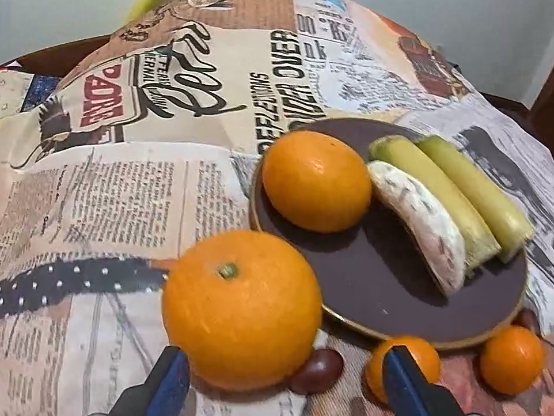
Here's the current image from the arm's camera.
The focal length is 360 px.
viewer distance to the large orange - 12.1 cm
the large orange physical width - 6.1 cm
